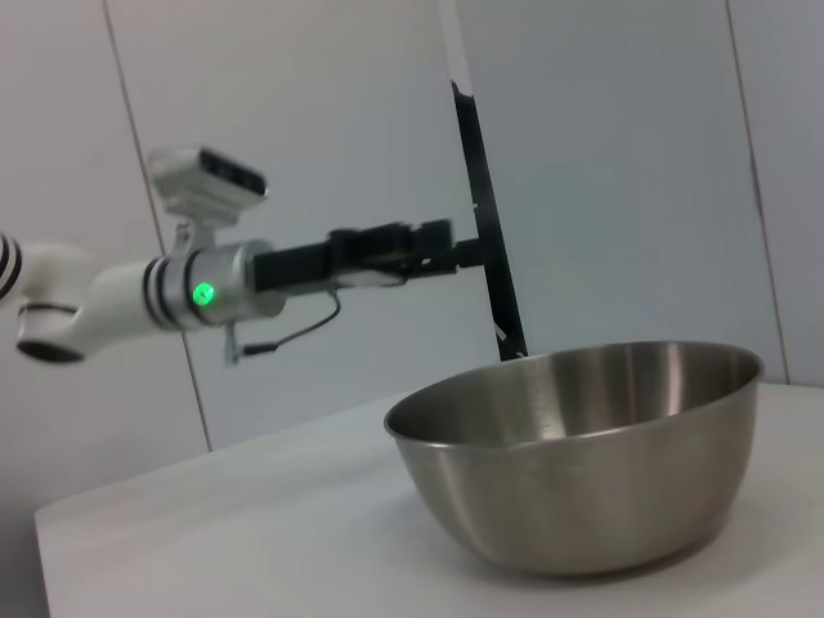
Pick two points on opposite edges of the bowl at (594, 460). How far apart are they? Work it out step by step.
Actual size: about 17.7 cm
Edge pixels: (418, 487), (752, 436)
Size in the image = sqrt((752 - 418)^2 + (487 - 436)^2) = 338 px
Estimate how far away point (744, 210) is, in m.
0.692
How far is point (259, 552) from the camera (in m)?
0.541
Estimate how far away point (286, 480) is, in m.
0.710
